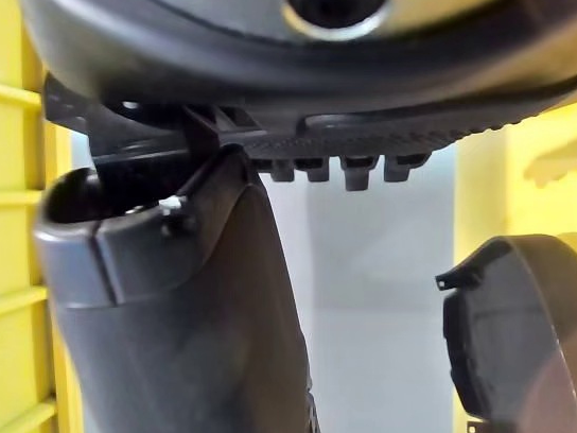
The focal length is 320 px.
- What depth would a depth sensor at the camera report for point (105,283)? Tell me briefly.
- The range from the camera to point (105,283) is 5.4 centimetres.
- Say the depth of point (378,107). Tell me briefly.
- The distance from the camera to point (378,107) is 6.3 centimetres.
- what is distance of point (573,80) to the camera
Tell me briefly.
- In camera coordinates, point (573,80) has a depth of 5.6 centimetres.
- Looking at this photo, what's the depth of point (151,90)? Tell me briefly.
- The estimated depth of point (151,90) from the camera is 6.2 centimetres.
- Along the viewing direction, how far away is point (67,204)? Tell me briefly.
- Point (67,204) lies at roughly 6.5 centimetres from the camera.
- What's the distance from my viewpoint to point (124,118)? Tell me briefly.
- The z-distance from the camera to point (124,118) is 6.7 centimetres.
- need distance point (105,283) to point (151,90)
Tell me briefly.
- From point (105,283) to point (151,90) it is 3.6 centimetres.
